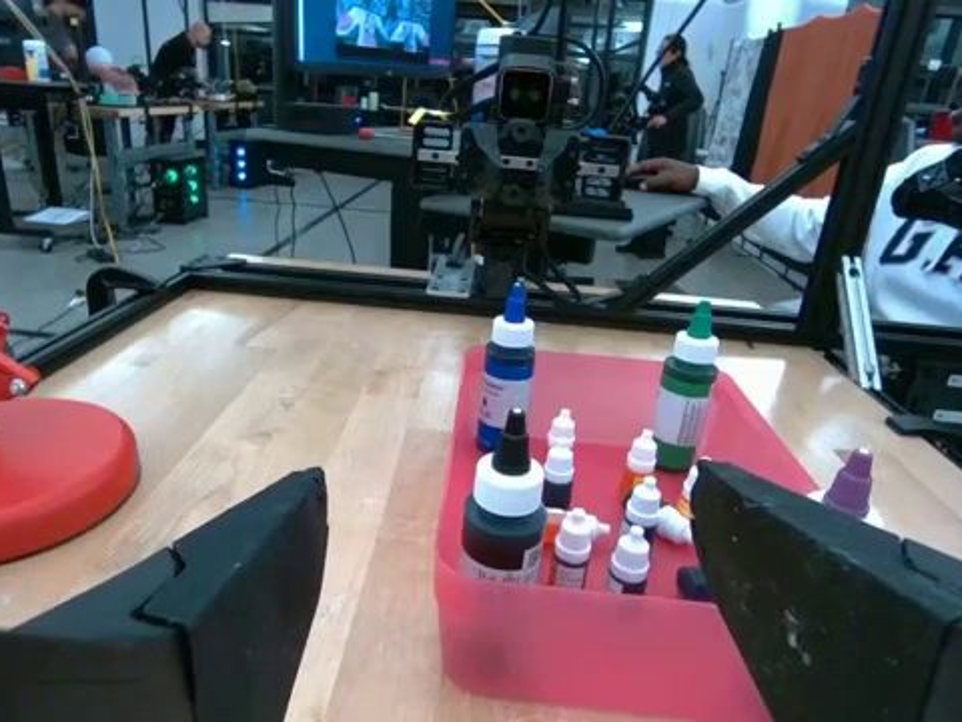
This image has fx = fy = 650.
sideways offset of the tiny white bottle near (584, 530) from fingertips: 5.8 cm to the right.
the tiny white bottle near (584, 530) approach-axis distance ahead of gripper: 17.6 cm.
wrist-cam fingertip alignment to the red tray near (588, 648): 4.7 cm to the right, then 13.7 cm down.
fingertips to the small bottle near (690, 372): 34.9 cm.
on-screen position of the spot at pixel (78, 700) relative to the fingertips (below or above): Below.
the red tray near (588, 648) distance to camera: 25.7 cm.
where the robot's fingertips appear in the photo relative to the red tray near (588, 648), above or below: Above.
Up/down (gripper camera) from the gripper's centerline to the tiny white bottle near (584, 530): Down.
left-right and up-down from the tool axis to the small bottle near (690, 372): 15.0 cm to the right, then 9.2 cm down.
